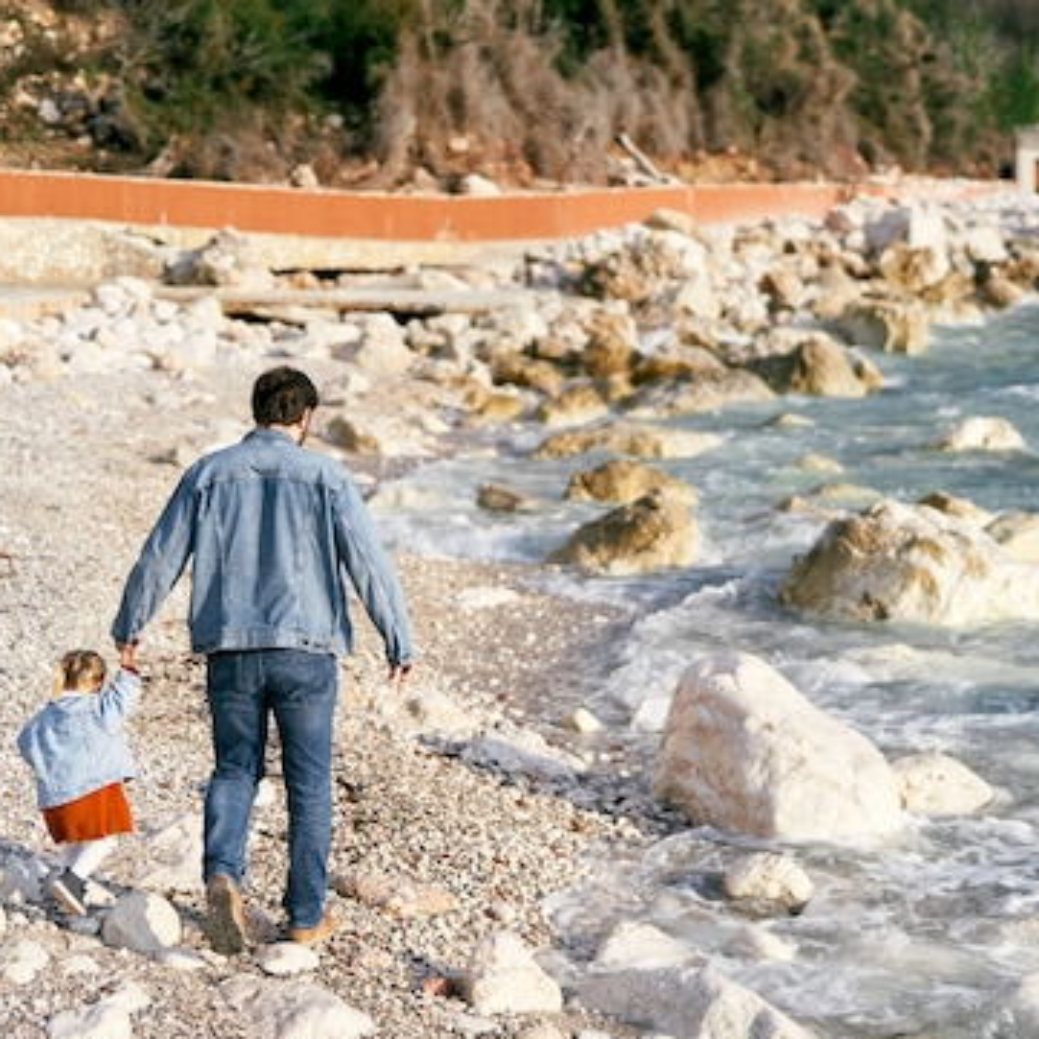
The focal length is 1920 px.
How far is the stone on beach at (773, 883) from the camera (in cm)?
585.2
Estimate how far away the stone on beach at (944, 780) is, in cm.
681.1
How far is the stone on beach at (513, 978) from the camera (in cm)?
494.5
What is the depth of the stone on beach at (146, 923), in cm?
495.7
